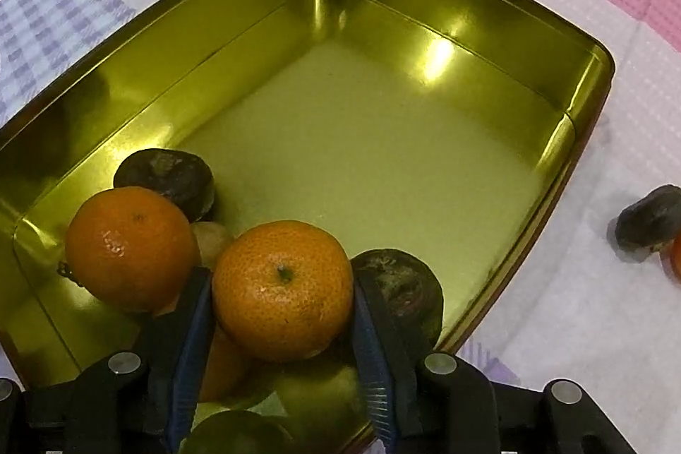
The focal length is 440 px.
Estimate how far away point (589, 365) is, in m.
0.123
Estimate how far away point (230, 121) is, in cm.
20.2
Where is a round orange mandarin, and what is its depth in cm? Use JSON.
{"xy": [281, 290], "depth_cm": 10.2}
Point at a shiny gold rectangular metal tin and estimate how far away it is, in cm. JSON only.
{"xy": [454, 22], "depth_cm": 19.9}
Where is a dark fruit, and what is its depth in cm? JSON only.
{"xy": [652, 216], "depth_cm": 12.3}
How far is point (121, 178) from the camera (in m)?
0.161
